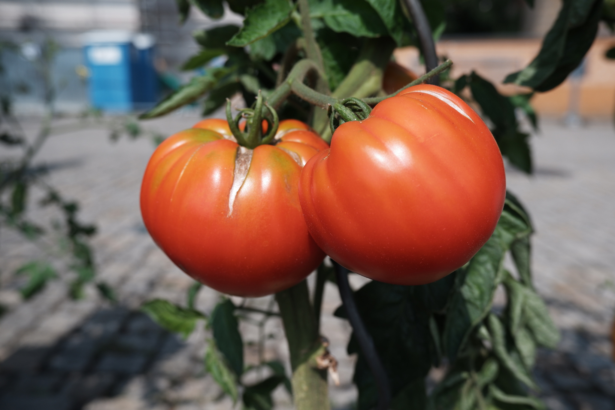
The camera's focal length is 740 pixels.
**Please compare the green leaf @ (482, 278) and the unripe tomato @ (406, 188) and say which is nearer to the camera.**
The unripe tomato is closer to the camera.

**Please compare the vine stem @ (328, 99) and the green plant stalk @ (360, 78) and say which is nearer to the camera.**
The vine stem is closer to the camera.

**What's the grasp width for the green plant stalk @ (360, 78)? Measure in millimetres.**
That'd be about 19 mm.

**Do you know how wide the unripe tomato @ (406, 188) is? Measure in millimetres.**
roughly 82 mm

